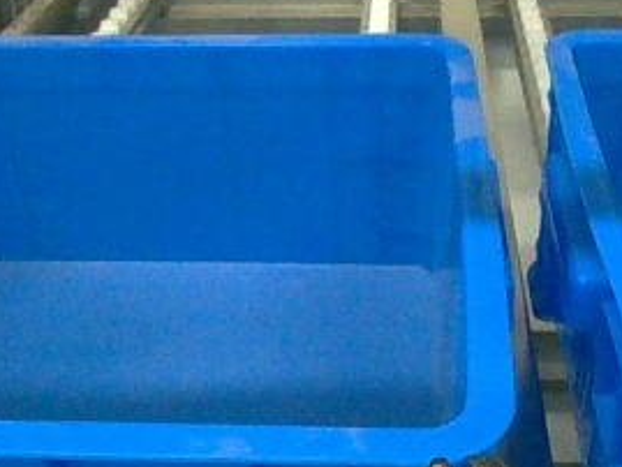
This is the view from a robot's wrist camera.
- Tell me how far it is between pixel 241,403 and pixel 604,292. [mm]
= 242
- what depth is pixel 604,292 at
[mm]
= 349
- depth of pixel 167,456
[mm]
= 269
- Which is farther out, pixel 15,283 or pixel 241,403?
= pixel 15,283
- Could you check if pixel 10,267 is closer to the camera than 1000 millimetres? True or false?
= true
